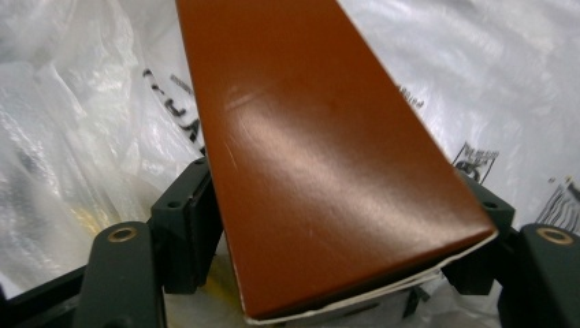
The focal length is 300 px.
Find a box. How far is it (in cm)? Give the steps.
Pixel: (322, 149)
Endpoints: (209, 164), (414, 114)
Size in pixels = sqrt((414 - 209)**2 + (164 - 114)**2) = 211 px
True size ~ 5.2 cm
Distance from the camera = focal length * true size / size in pixels = 300 * 5.2 / 211 = 7.4 cm
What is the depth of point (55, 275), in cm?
8.8
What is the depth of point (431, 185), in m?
0.07
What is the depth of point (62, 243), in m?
0.11
